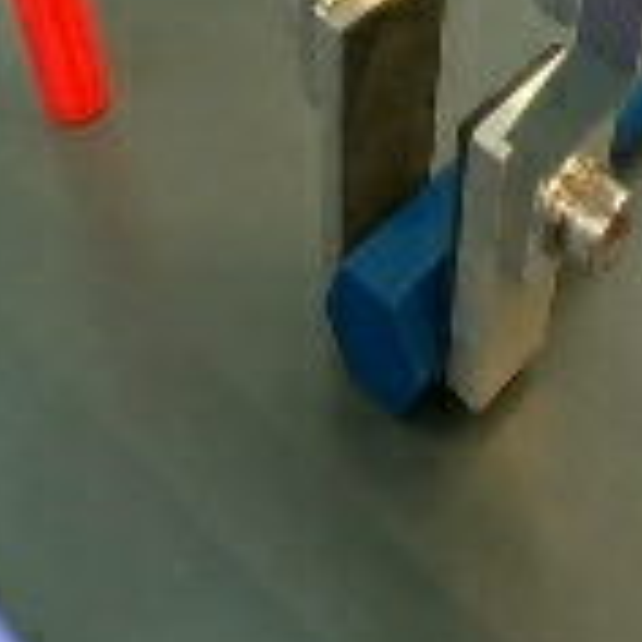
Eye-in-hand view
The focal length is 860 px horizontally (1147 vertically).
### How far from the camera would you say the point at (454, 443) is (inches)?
6 inches.

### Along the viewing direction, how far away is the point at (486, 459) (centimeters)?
14 centimeters.

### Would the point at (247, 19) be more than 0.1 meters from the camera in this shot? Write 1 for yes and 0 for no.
1

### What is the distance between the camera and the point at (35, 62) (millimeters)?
196 millimeters.

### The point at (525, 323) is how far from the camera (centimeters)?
14 centimeters.

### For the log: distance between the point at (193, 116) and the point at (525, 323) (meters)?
0.09 meters.

